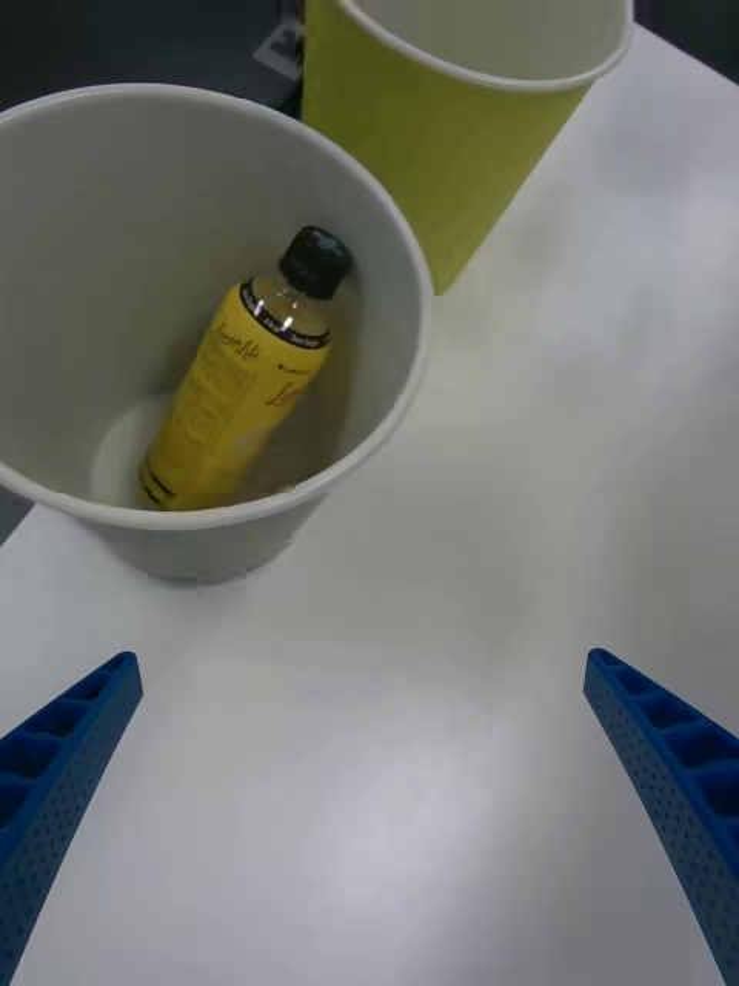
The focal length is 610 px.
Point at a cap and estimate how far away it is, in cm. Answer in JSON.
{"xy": [314, 262], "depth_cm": 29.5}
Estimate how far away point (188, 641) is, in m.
0.40
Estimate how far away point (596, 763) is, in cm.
43.1
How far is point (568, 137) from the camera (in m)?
0.69
